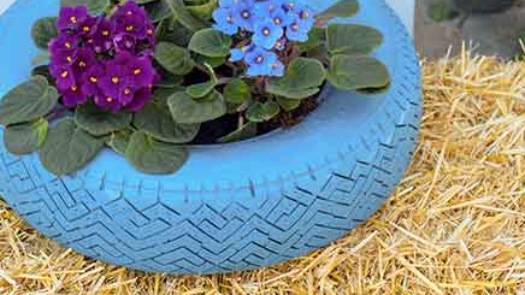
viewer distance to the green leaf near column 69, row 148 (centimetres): 191
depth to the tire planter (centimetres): 189
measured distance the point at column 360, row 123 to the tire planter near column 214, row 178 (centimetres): 21
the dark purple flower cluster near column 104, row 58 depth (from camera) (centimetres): 193
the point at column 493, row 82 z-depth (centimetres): 237
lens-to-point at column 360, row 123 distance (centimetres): 195
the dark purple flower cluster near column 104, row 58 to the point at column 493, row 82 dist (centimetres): 74
